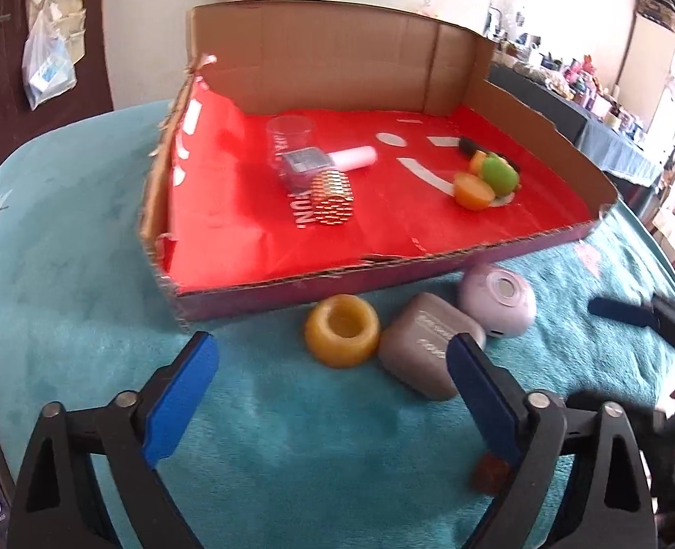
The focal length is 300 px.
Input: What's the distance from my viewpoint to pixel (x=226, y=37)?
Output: 21.9 cm
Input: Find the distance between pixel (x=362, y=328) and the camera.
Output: 13.9 cm
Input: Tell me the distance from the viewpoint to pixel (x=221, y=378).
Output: 12.8 cm
